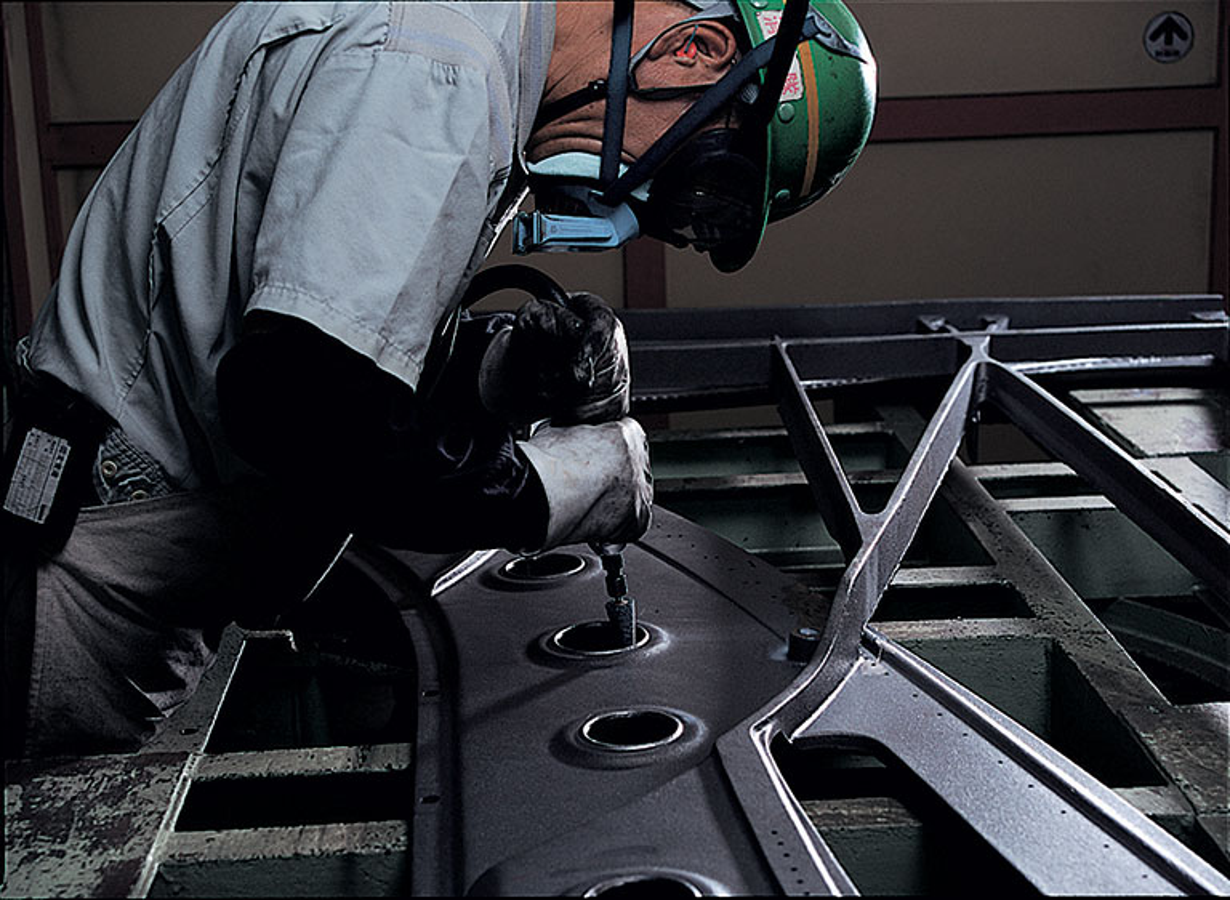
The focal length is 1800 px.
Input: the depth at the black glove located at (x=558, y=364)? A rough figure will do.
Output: 159 centimeters, roughly.
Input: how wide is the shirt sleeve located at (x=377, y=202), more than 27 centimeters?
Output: Nope.
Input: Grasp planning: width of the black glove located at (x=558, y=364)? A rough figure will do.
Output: roughly 11 centimeters
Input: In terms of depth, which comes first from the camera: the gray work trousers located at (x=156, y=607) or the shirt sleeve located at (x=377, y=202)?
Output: The shirt sleeve.
